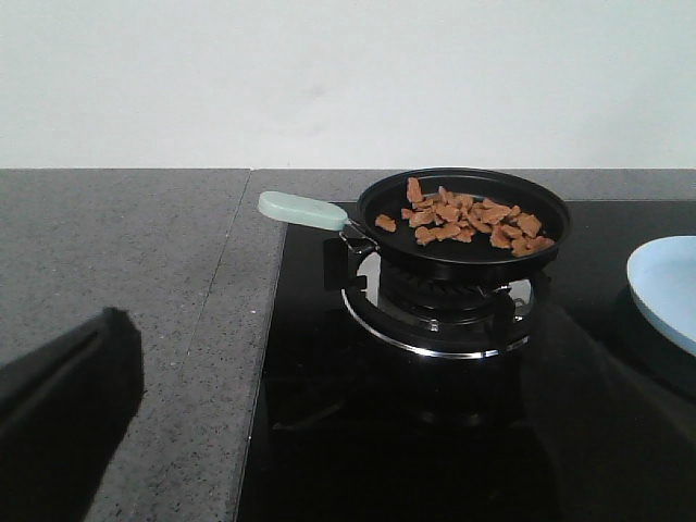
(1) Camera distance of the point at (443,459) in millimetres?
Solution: 328 mm
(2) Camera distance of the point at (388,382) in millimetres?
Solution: 382 mm
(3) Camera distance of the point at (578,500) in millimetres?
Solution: 86 mm
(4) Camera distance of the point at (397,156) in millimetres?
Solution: 701 mm
